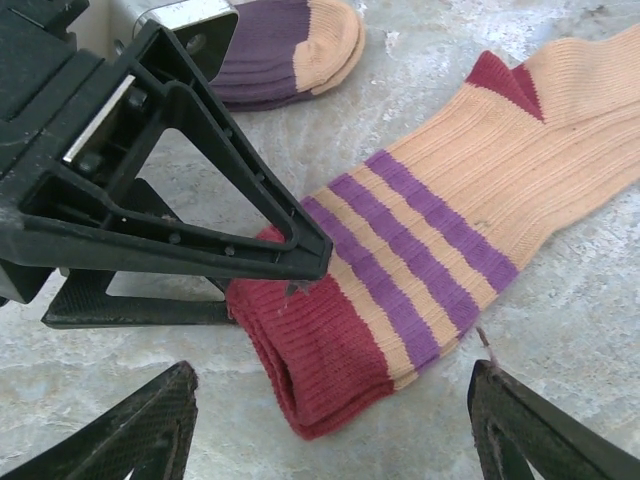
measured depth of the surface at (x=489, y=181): 18.0 centimeters
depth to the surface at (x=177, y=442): 8.4 centimeters
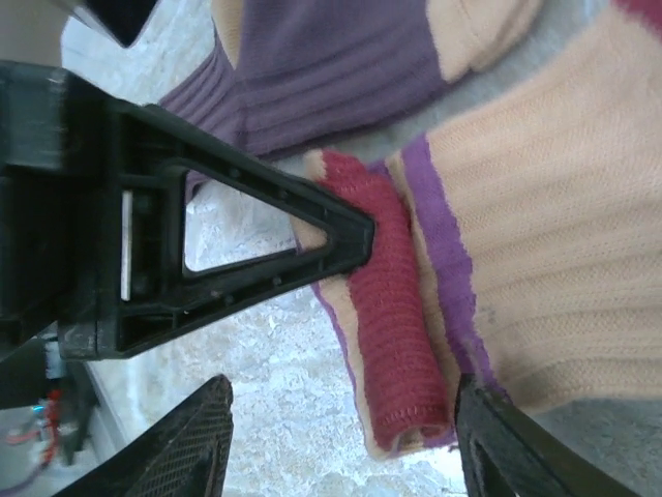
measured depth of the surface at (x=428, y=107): 14.3 centimeters
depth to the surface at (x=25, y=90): 7.4 centimeters
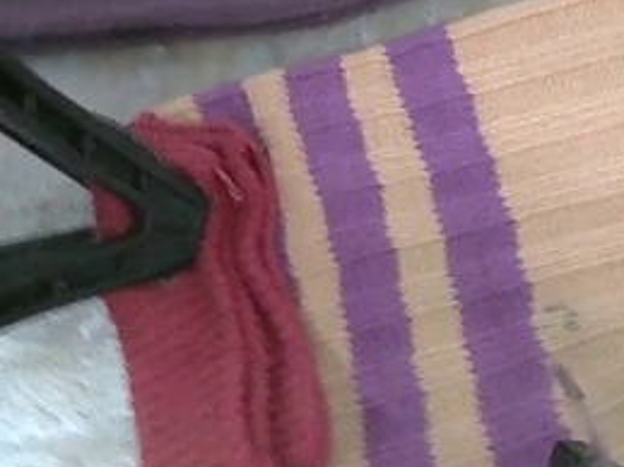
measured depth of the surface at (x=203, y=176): 18.7 centimeters
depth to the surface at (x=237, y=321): 17.4 centimeters
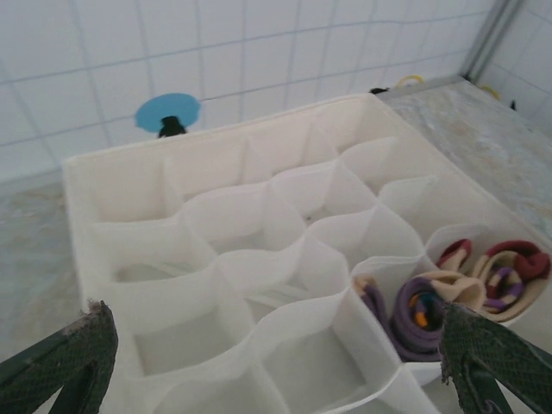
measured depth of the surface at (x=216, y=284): 26.7 centimeters
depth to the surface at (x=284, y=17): 44.5 centimeters
